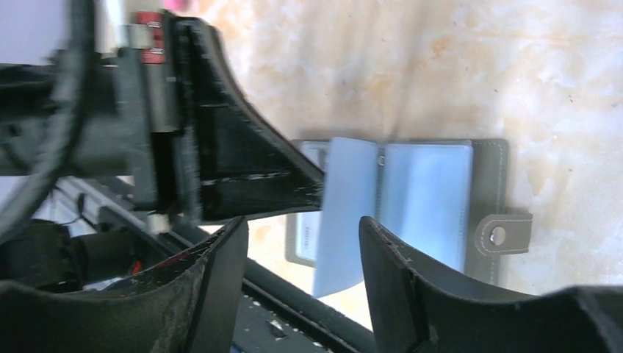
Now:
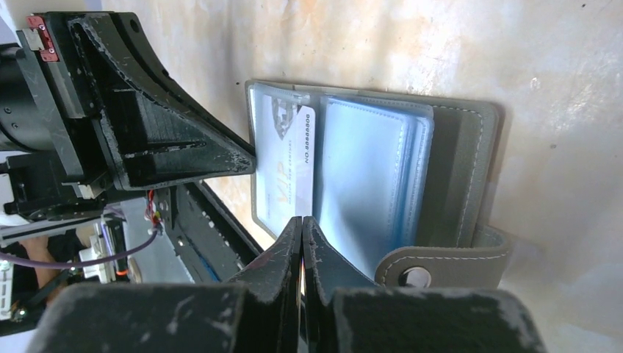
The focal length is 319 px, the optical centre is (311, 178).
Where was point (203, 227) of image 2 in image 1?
hidden
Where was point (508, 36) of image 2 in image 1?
[533, 114]
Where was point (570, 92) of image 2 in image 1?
[574, 141]
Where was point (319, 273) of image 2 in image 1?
on the gripper
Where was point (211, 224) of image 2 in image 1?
hidden
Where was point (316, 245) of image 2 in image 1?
on the gripper
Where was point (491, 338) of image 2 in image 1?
on the gripper
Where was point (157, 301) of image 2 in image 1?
on the gripper
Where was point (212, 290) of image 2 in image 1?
on the gripper
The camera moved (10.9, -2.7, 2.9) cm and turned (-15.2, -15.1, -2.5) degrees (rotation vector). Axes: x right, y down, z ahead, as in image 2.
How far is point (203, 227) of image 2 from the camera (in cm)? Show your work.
Match in image 1: hidden, so can't triangulate
Estimated depth ≈ 34.2 cm
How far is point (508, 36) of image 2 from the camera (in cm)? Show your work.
Match in image 1: (533, 114)
Lens distortion: small
Corrected for the turn = (533, 114) rotated by (15.2, 15.1, 2.5) degrees = (736, 0)
Shift in x = 736 − 508 = 228 px
Pixels from centre = 736 − 311 = 425 px
Depth = (focal length × move right − pixels from centre × move ahead) / shift = (319 × 10.9 − 425 × 2.9) / 228 = (3477.1 − 1232.5) / 228 = 2244.6 / 228 = 9.8 cm
